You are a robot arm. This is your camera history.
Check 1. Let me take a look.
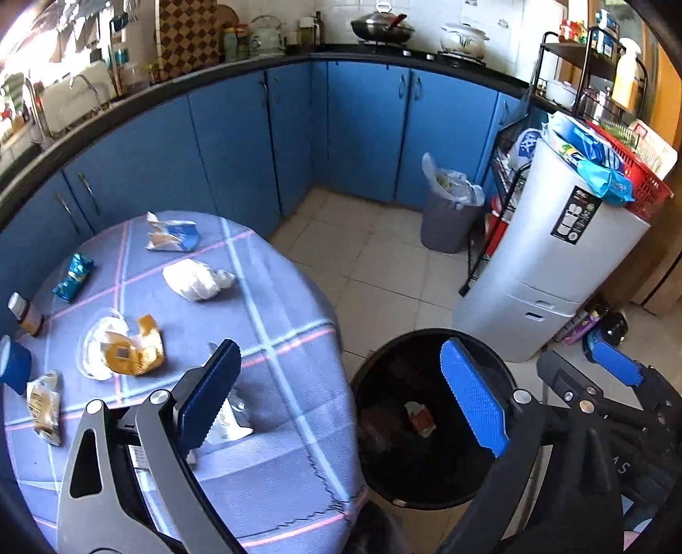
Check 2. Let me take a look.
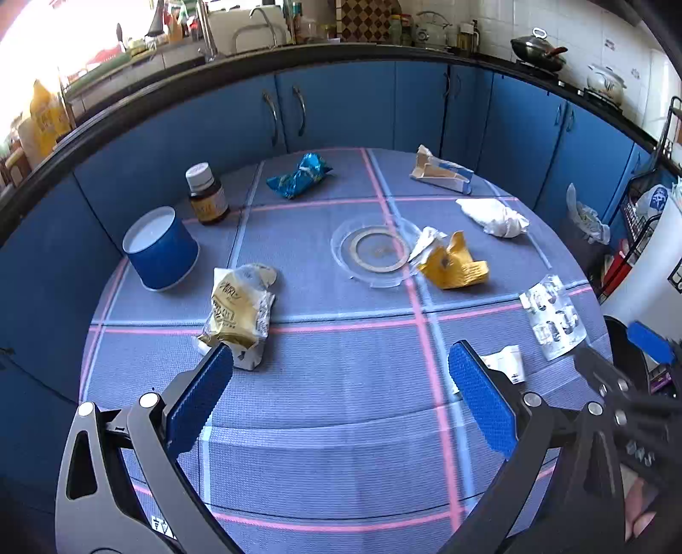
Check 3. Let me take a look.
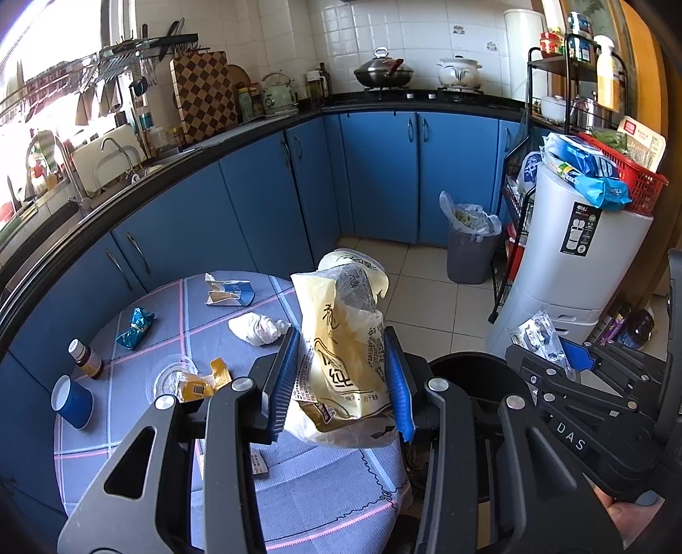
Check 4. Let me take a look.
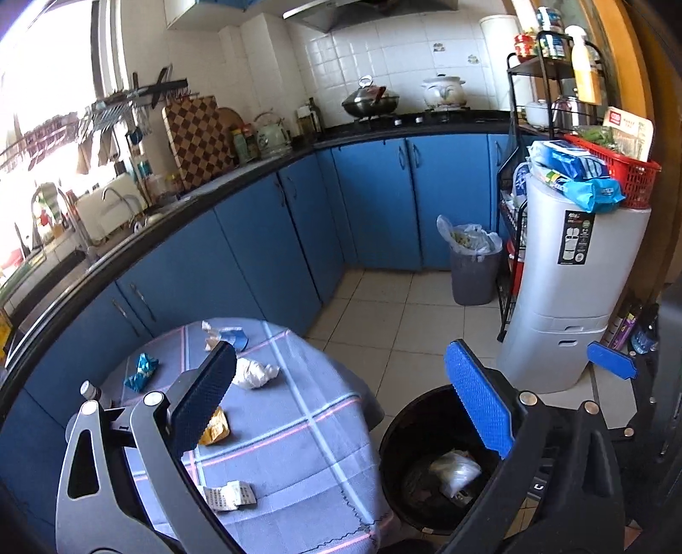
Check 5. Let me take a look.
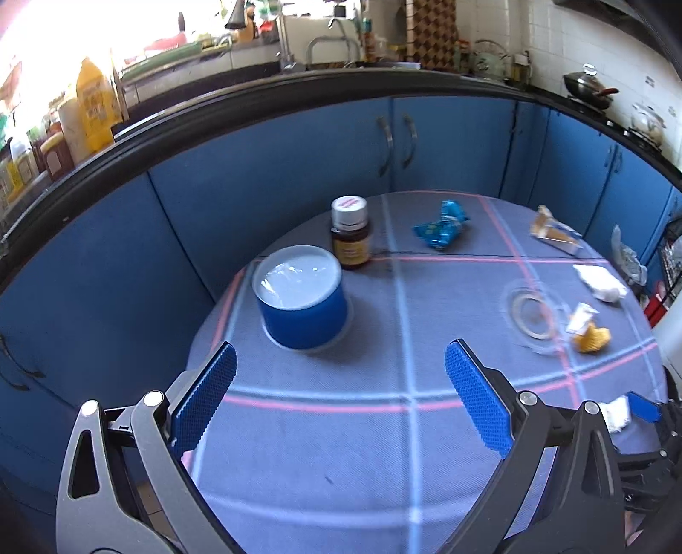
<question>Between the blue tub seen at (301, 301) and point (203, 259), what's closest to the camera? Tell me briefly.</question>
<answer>The blue tub seen at (301, 301) is closest.</answer>
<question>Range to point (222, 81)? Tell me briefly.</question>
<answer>That's 0.561 metres.</answer>
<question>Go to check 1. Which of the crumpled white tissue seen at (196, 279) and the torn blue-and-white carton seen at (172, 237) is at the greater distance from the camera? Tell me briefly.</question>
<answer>Probably the torn blue-and-white carton.</answer>
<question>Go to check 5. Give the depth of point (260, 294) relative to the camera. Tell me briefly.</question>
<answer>Around 0.196 metres.</answer>
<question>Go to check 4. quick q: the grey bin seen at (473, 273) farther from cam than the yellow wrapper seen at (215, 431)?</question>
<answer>Yep.</answer>
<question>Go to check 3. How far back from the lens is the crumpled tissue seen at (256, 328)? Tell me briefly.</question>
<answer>Roughly 0.309 metres from the viewpoint.</answer>
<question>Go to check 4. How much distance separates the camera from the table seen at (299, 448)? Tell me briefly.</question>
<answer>0.243 metres from the camera.</answer>
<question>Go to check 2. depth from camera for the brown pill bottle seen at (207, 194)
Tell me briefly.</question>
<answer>About 0.264 metres from the camera.</answer>
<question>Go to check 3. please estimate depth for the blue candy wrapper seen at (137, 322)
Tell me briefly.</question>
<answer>That's 0.342 metres.</answer>
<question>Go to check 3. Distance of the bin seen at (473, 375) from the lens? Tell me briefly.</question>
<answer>Somewhere near 0.357 metres.</answer>
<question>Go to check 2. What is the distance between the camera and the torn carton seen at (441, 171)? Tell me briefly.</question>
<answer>The torn carton seen at (441, 171) sits about 0.306 metres away.</answer>
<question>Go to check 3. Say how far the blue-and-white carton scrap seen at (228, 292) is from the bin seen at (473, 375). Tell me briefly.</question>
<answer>I'd say 0.402 metres.</answer>
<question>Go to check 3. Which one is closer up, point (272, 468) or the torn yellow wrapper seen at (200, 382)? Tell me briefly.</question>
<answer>Point (272, 468) is in front.</answer>
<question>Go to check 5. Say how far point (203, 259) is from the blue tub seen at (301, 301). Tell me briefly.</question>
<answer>roughly 0.202 metres</answer>
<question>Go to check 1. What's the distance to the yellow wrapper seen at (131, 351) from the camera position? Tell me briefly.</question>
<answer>It's about 0.187 metres away.</answer>
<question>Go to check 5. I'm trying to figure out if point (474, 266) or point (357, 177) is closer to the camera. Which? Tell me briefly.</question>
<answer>That would be point (474, 266).</answer>
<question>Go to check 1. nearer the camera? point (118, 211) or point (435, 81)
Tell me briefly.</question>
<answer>Point (118, 211) is nearer the lens.</answer>
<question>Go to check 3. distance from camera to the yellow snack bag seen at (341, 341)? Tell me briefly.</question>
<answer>It's about 0.098 metres away.</answer>
